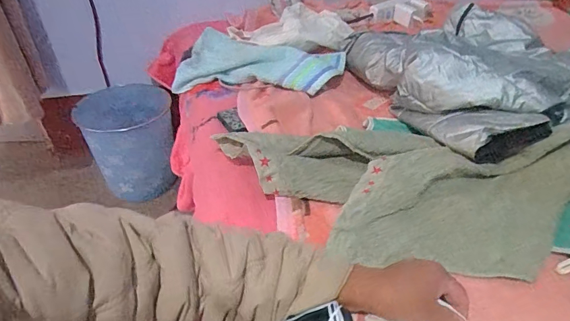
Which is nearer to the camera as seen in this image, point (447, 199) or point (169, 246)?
point (169, 246)

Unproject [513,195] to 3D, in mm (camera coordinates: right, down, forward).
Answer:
(313, 48, 521)

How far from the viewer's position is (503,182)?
54.4 cm

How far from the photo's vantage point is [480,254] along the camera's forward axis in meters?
0.46

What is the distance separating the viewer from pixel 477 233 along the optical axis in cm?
47.9

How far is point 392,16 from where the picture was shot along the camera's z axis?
1.08 meters

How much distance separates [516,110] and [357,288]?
410mm

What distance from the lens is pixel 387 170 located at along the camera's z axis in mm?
533

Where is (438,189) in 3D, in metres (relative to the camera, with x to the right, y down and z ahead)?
(0.209, 0.040, 0.520)

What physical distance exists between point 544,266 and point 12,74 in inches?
45.47

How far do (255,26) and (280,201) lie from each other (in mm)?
618

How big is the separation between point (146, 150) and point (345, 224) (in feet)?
2.24

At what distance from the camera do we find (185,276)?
29.4 centimetres

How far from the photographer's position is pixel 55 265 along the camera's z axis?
0.734 feet

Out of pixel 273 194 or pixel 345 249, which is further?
pixel 273 194

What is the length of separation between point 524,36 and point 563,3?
0.61 metres

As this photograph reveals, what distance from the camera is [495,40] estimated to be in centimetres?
79.4

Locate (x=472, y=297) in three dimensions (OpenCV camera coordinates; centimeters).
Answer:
(20.3, 14.9, 41.1)

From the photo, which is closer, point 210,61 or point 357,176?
point 357,176

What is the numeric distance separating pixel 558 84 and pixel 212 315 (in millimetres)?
623

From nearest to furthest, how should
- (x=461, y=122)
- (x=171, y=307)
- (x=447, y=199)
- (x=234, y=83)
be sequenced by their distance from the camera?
1. (x=171, y=307)
2. (x=447, y=199)
3. (x=461, y=122)
4. (x=234, y=83)

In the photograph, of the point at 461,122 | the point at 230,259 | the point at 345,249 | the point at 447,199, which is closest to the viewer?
the point at 230,259

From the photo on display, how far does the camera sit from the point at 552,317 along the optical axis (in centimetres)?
39.9
